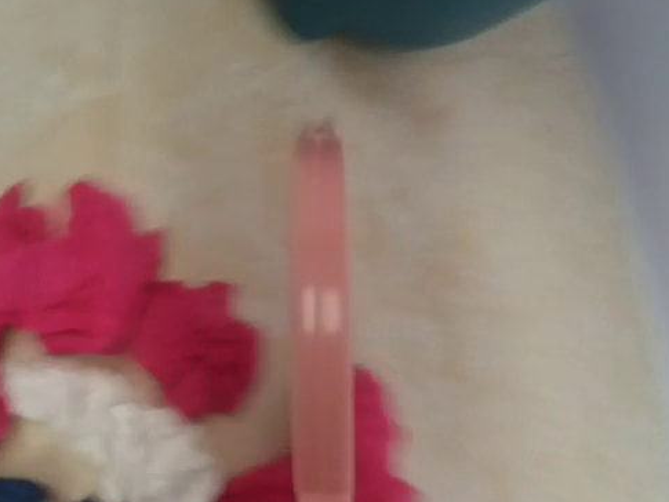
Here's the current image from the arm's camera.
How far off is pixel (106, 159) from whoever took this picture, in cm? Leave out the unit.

25.3

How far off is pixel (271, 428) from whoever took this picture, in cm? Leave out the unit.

26.2

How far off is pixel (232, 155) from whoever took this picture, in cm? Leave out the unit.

29.2

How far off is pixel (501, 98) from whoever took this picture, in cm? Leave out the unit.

44.5

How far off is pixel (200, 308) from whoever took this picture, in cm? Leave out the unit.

25.0

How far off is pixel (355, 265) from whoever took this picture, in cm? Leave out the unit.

31.7

